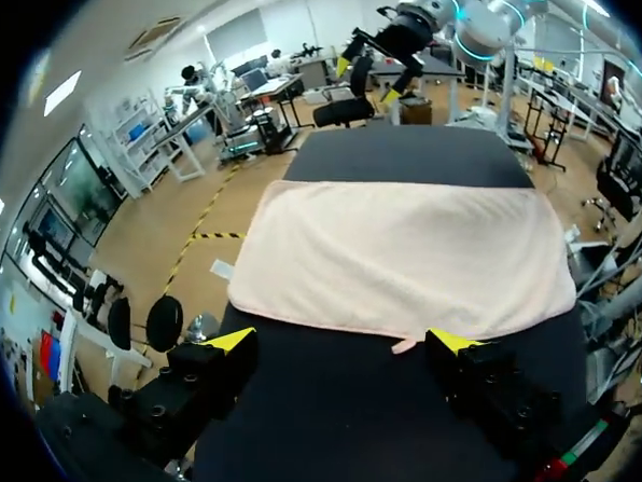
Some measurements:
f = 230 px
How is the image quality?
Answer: The picture is brightly lit but a little soft, with strong fisheye distortion and dark corners.
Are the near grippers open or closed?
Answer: The two black grippers with yellow tips at the bottom look open, though the view makes it hard to be certain.
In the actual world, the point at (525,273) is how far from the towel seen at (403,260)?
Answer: 23.3 cm
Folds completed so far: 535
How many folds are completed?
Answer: 535 folds have been completed so far.
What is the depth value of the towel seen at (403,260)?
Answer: 36.1 cm
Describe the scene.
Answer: A pale pink cloth lies spread out on a black table, with black, yellow-tipped grippers on either side in the foreground. Behind it is a bright lab or workshop with robot arms, desks, chairs and shelves. Yellow and black striped tape marks the tan floor.
